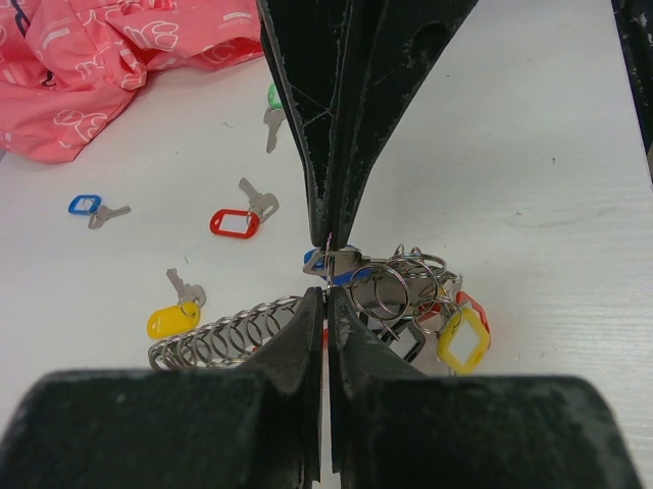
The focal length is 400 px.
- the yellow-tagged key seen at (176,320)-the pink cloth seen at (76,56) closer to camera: the yellow-tagged key
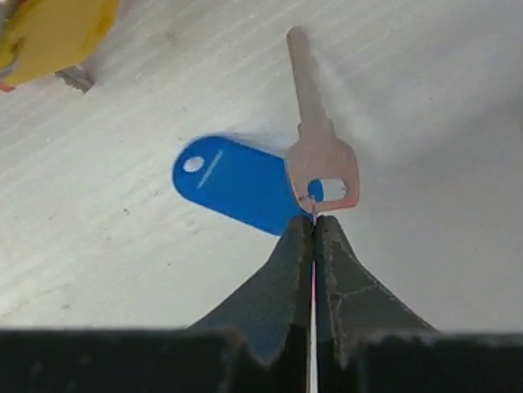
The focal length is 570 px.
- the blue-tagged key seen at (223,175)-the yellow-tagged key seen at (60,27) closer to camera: the yellow-tagged key
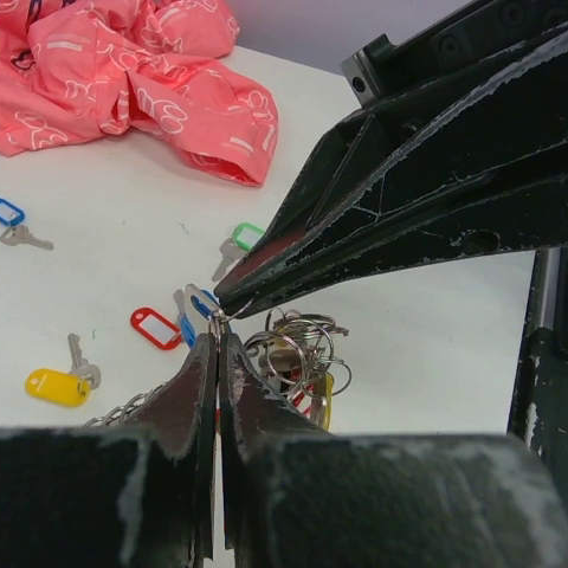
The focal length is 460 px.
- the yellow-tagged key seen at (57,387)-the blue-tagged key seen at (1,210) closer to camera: the yellow-tagged key
